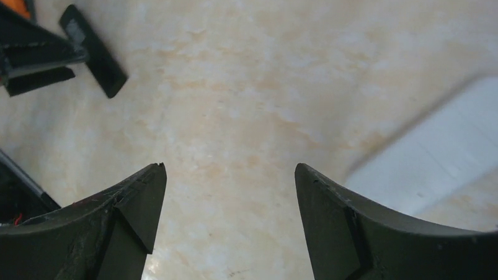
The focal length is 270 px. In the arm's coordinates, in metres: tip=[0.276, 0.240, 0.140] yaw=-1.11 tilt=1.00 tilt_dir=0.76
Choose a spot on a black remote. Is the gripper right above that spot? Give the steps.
Black remote: pixel (93, 50)
Where the gripper would land: (283, 161)
Offset right in the picture ≈ -0.251 m
Offset up in the picture ≈ 0.145 m
Picture right, in the arm's axes = (cos(yaw), sin(yaw)) = (cos(-1.11), sin(-1.11)) = (0.445, -0.896)
Picture up, in the arm's axes = (-sin(yaw), cos(yaw)) = (0.896, 0.445)
Move = offset right × picture right + offset up × picture up = -0.251 × (0.445, -0.896) + 0.145 × (0.896, 0.445) = (0.018, 0.289) m
New position = tip + move = (0.276, 0.240) + (0.018, 0.289) = (0.294, 0.529) m
Length of the move = √(0.018² + 0.289²) = 0.290 m
Lined up (within 0.02 m)? 0.290 ≥ 0.02, so no
